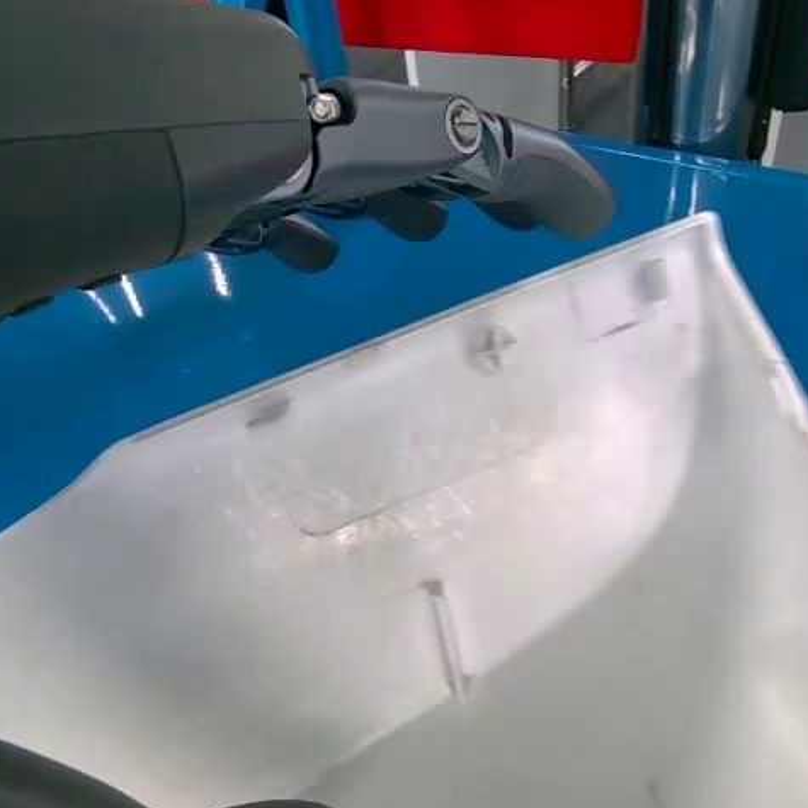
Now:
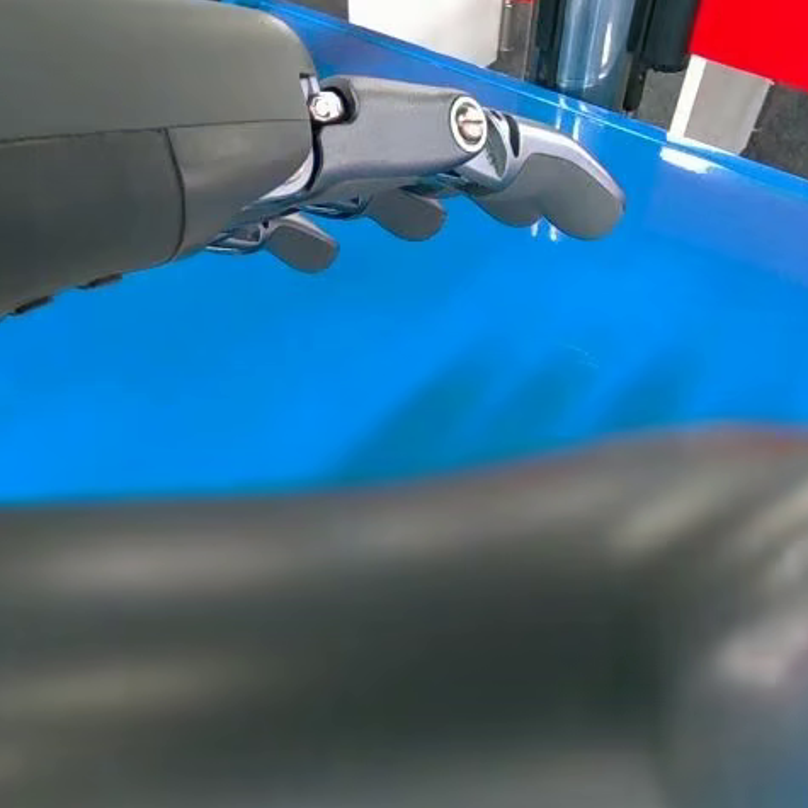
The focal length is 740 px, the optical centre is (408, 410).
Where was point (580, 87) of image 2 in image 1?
[696, 142]
